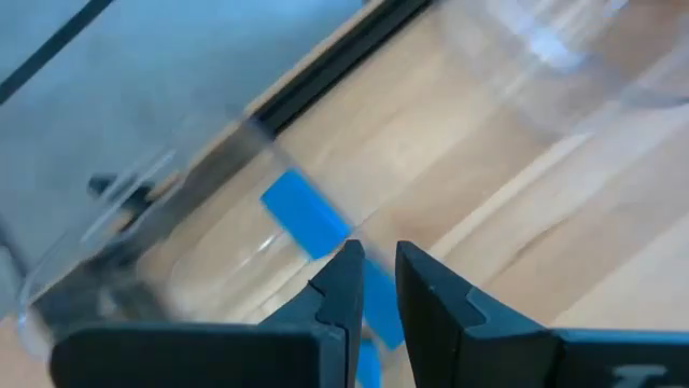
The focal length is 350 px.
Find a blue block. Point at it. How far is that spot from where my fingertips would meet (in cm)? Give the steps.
Where the fingertips would meet: at (379, 258), depth ~ 11.0 cm
Blue block: at (319, 231), depth ~ 25.5 cm
Forward = object depth - fingertip depth = 25.5 - 11.0 = 14.5 cm
Right of the fingertips ~ -3.1 cm
Down from the fingertips ~ 0.6 cm
Straight-line distance = sqrt(forward**2 + right**2 + down**2) = sqrt(14.5**2 + (-3.1)**2 + 0.6**2) = 14.8 cm
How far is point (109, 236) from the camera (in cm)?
27.8
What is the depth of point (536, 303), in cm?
25.5
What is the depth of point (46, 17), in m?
1.283
